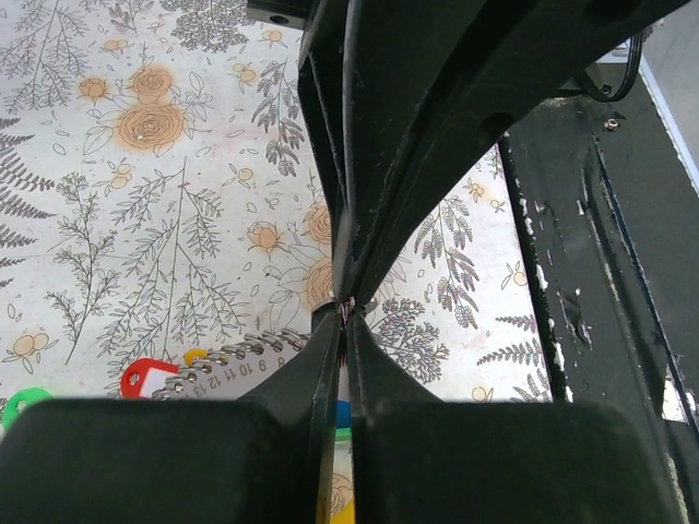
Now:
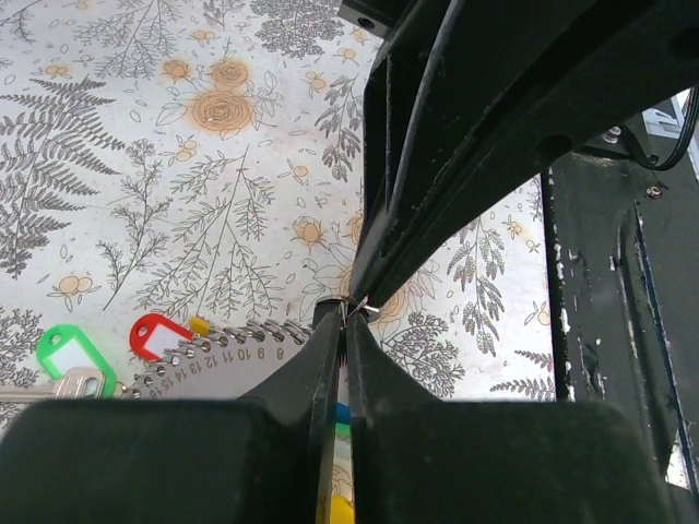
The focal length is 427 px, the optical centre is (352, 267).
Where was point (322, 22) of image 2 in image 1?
[240, 6]
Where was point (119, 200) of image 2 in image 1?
[60, 244]
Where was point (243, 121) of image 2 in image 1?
[175, 132]
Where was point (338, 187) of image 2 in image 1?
[287, 183]
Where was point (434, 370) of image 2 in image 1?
[417, 356]
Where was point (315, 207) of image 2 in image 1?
[267, 210]
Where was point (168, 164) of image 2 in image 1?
[105, 194]
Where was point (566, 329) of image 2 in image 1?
[544, 285]
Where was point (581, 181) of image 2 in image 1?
[537, 127]
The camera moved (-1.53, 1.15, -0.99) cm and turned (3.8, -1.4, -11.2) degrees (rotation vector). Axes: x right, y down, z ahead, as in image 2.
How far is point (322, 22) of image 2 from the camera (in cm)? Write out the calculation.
Match in image 1: (240, 6)
Lens distortion: small
With the camera's turn undone = (240, 6) rotated by (-3.8, 1.4, 11.2) degrees = (303, 30)
Disparity in x = 303 - 322 = -19 px
Pixels from centre = 303 - 352 = -49 px
Depth = (focal length * move right - pixels from centre * move ahead) / disparity = (427 * (-1.53) - (-49) * (-0.99)) / (-19) = (-653.31 - 48.51) / (-19) = -701.82 / (-19) = 36.9 cm
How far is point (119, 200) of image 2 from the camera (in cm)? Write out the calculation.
Match in image 1: (60, 244)
Lens distortion: small
With the camera's turn undone = (60, 244) rotated by (-3.8, 1.4, 11.2) degrees = (84, 218)
Disparity in x = 84 - 119 = -35 px
Pixels from centre = 84 - 352 = -268 px
Depth = (focal length * move right - pixels from centre * move ahead) / disparity = (427 * (-1.53) - (-268) * (-0.99)) / (-35) = (-653.31 - 265.32) / (-35) = -918.63 / (-35) = 26.2 cm
